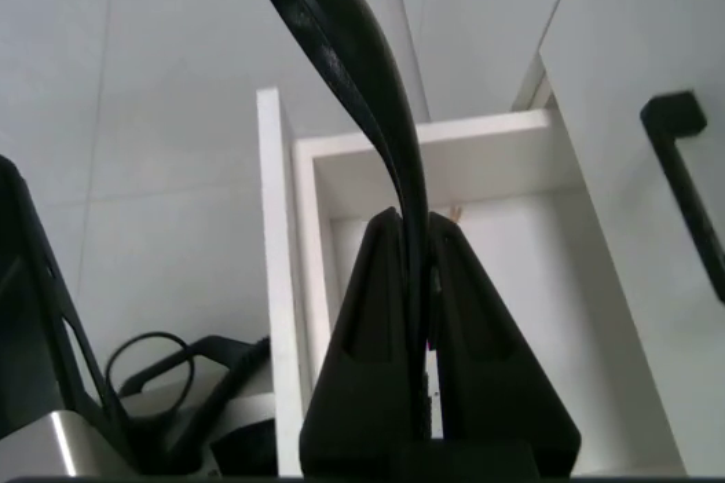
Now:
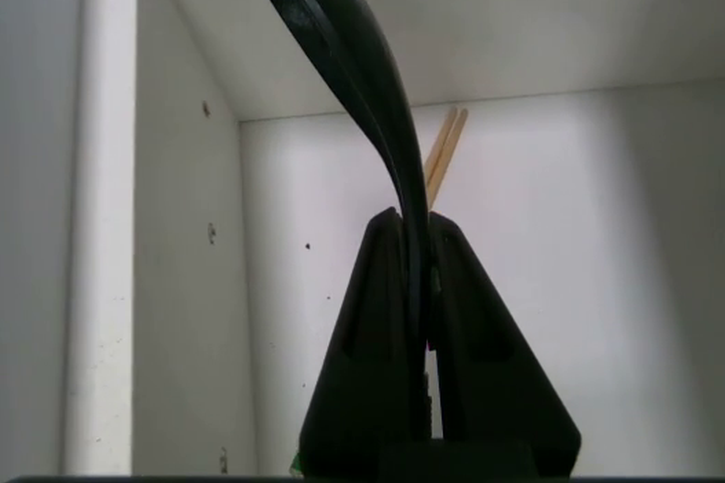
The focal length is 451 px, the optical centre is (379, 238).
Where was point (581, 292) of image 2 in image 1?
[539, 295]
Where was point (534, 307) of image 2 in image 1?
[515, 304]
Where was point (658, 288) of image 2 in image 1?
[581, 291]
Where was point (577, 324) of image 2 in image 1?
[538, 312]
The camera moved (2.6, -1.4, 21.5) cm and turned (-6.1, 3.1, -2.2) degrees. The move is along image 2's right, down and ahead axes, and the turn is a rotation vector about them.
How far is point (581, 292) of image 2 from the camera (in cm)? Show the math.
Same point in image 1: (539, 295)
Lens distortion: small
Corrected for the turn = (539, 295) rotated by (6.1, -3.1, 2.2) degrees = (509, 252)
Disparity in x = 509 - 581 = -72 px
Pixels from centre = 509 - 379 = 130 px
Depth = (focal length × move right - pixels from centre × move ahead) / disparity = (451 × 2.6 - 130 × 21.5) / (-72) = (1172.6 - 2795) / (-72) = -1622.4 / (-72) = 22.5 cm
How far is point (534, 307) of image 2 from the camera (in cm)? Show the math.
Same point in image 1: (515, 304)
Lens distortion: small
Corrected for the turn = (515, 304) rotated by (6.1, -3.1, 2.2) degrees = (486, 259)
Disparity in x = 486 - 534 = -48 px
Pixels from centre = 486 - 379 = 107 px
Depth = (focal length × move right - pixels from centre × move ahead) / disparity = (451 × 2.6 - 107 × 21.5) / (-48) = (1172.6 - 2300.5) / (-48) = -1127.9 / (-48) = 23.5 cm
